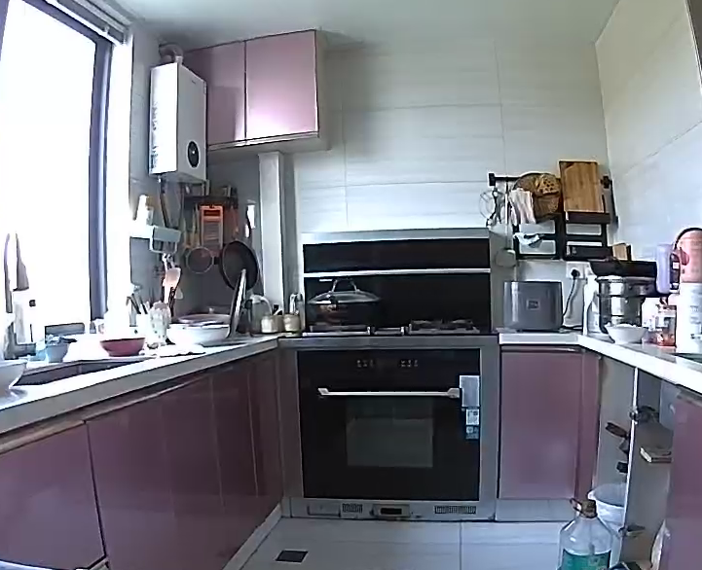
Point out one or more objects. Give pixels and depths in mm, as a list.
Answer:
- oven [397, 417]: 2484 mm
- bottle [582, 553]: 1608 mm

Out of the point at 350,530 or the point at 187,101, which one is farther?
the point at 187,101

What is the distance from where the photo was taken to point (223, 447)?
194.5 cm

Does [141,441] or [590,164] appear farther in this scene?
[590,164]

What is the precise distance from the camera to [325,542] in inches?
88.45

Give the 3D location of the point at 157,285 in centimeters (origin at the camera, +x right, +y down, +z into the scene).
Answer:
(-85.1, -1.8, 255.2)

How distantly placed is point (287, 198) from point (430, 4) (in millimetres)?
1236

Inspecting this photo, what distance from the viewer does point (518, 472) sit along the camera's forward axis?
2.372 meters

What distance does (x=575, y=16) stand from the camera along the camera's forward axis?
254.7cm

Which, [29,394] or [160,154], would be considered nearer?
[29,394]

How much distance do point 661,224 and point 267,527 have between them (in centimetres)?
205.4

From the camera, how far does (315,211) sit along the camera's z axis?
10.196ft

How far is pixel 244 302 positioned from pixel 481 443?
48.14 inches

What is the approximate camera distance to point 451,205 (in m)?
3.002

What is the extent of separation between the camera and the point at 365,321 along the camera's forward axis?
8.982ft

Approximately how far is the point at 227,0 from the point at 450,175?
1.390m

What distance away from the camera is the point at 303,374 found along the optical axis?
2554 millimetres

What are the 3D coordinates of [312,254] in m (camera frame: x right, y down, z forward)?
(-0.196, -0.158, 3.038)
